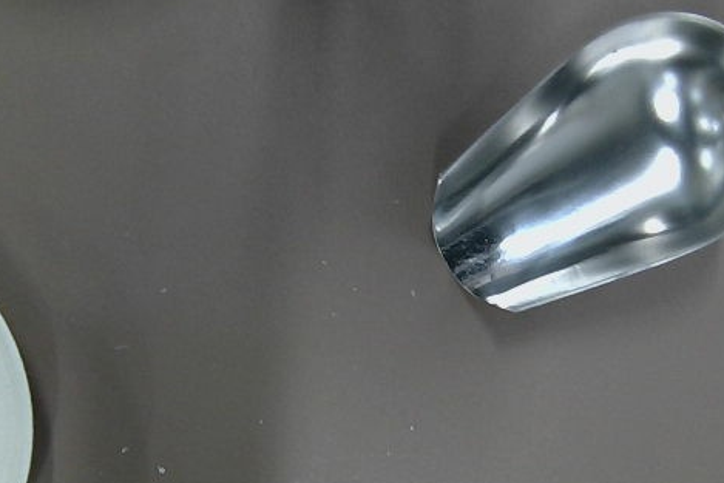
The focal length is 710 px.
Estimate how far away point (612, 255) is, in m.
0.312
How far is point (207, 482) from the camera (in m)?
0.335
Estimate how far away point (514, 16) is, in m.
0.330
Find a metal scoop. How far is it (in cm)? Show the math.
Position in the image: (612, 161)
Edge pixels: (614, 28), (719, 238)
Apparent span = √((719 - 614)² + (238 - 28)²) = 235 px
Real span ≈ 9.9 cm
Distance from the camera = focal length × real span / apparent span = 710 × 9.9 / 235 = 29.9 cm
